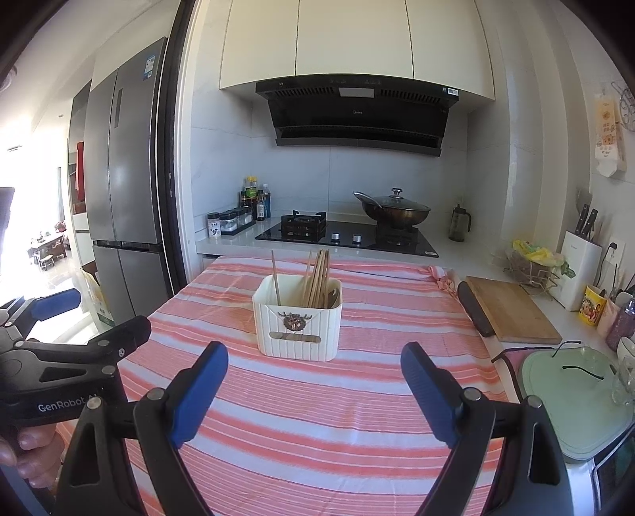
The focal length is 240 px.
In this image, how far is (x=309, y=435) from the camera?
0.305 meters

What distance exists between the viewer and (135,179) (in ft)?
2.767

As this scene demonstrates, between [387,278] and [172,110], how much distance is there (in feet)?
3.377

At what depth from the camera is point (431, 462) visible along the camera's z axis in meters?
0.242

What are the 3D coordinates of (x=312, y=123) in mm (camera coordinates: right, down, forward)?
(-2, -757, 1054)

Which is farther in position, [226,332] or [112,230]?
[112,230]

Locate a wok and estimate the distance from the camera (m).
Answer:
[397,210], 0.899 m

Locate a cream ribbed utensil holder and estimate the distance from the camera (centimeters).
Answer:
(299, 322), 41.8 centimeters

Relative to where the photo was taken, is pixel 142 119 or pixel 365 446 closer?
pixel 365 446

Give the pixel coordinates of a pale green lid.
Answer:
(576, 393)

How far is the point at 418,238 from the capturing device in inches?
41.97

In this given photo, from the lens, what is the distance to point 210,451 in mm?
260

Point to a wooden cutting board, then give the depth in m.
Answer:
(512, 310), 0.466 m

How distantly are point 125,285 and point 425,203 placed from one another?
71.38 inches

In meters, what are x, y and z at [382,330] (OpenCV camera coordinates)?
(0.161, 0.130, 0.540)

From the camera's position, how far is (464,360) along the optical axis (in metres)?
0.419

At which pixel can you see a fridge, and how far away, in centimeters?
(127, 167), 83.0 centimeters

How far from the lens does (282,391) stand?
38.3cm

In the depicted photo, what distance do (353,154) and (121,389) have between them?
1373 mm

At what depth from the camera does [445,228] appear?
1.233 metres

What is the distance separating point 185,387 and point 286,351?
1.271 ft

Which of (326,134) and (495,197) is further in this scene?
(326,134)

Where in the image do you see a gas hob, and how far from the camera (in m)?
[349,236], 1.036 m
